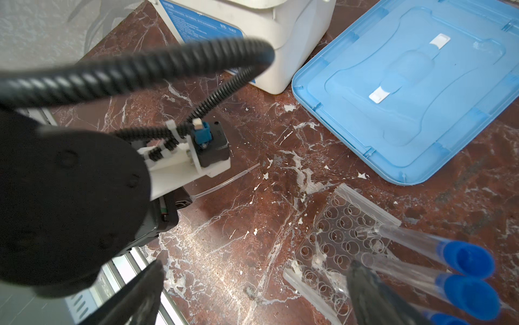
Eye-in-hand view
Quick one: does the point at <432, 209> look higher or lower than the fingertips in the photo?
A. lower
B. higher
B.
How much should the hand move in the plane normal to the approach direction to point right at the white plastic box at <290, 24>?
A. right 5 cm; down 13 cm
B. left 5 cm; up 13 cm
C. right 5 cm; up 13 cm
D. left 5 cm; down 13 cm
C.
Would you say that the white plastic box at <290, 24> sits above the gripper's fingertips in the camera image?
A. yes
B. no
A.
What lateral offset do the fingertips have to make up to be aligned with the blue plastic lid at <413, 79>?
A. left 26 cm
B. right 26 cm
B.
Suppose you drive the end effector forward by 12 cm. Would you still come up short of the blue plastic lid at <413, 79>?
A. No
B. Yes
B.
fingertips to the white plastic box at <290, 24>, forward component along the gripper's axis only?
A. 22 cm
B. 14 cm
A.
